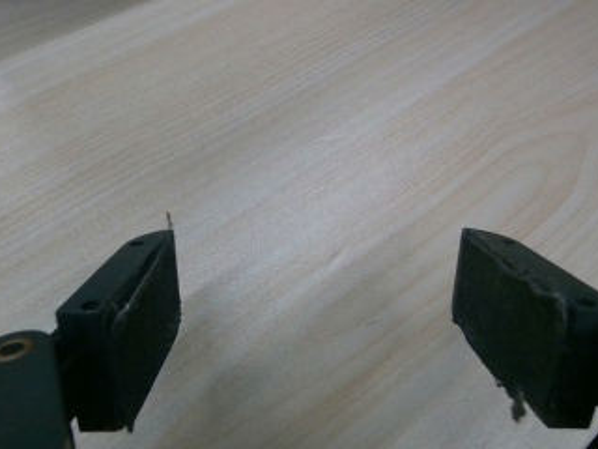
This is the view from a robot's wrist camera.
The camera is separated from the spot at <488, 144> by 0.148 meters.
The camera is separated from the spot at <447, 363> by 0.117 meters.
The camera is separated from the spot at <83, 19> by 0.156 meters.
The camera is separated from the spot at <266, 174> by 0.136 meters.
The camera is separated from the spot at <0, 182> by 0.127 meters.
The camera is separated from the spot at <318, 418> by 0.108 meters.
